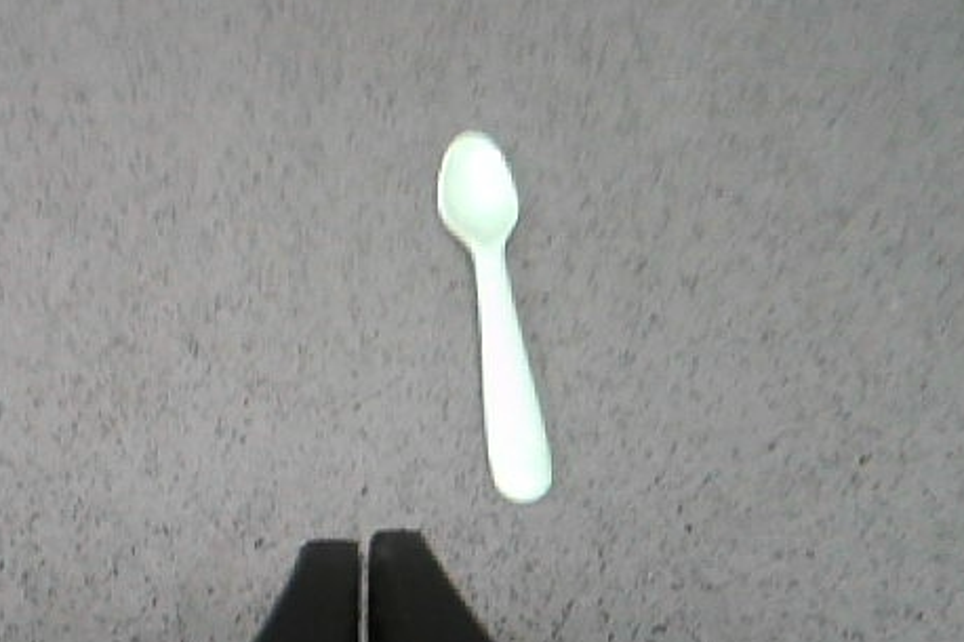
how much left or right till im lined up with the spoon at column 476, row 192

2.1in right

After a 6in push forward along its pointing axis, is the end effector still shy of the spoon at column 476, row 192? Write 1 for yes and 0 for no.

1

